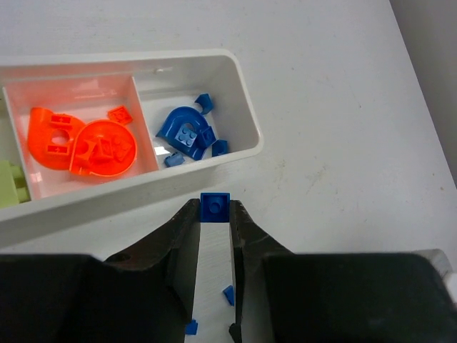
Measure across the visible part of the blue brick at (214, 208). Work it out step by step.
Physical size ≈ 1.5 cm
Edges: (214, 193), (214, 221)
Apparent size = 221 - 193 = 28 px
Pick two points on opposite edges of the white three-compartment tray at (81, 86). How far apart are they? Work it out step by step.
Physical size ≈ 17.9 cm
Edges: (14, 138), (259, 129)
Apparent size = sqrt((259 - 14)^2 + (138 - 129)^2) = 245 px
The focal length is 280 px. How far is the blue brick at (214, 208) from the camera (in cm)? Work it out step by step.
Distance from the camera = focal length * physical size / apparent size = 280 * 1.5 / 28 = 15.0 cm
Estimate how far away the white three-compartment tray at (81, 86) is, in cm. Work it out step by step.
Distance from the camera = focal length * physical size / apparent size = 280 * 17.9 / 245 = 20.5 cm
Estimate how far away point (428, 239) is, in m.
0.42
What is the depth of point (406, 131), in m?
0.45
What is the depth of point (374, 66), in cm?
44.4
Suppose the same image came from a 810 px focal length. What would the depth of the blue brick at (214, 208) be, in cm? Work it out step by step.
Distance from the camera = focal length * physical size / apparent size = 810 * 1.5 / 28 = 43.4 cm
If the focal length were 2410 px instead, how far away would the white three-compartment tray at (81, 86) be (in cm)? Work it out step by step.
Distance from the camera = focal length * physical size / apparent size = 2410 * 17.9 / 245 = 176.1 cm
